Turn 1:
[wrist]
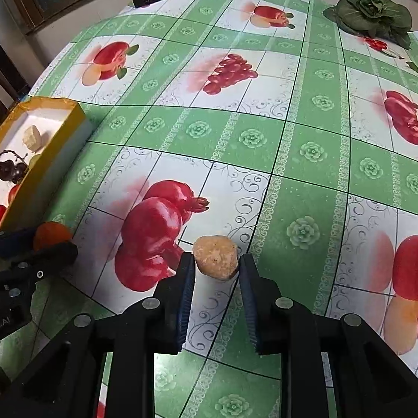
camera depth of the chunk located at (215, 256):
11.5 cm
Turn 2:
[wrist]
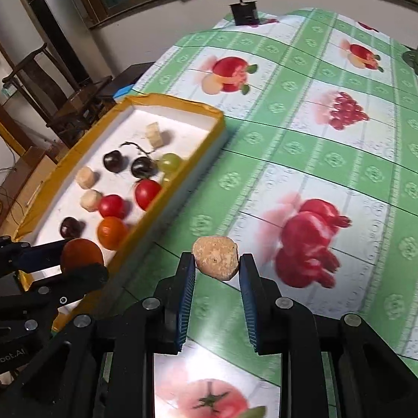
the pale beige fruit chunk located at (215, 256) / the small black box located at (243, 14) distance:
51.5 cm
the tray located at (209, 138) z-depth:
23.9 cm
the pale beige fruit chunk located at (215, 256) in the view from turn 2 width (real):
2.3 cm
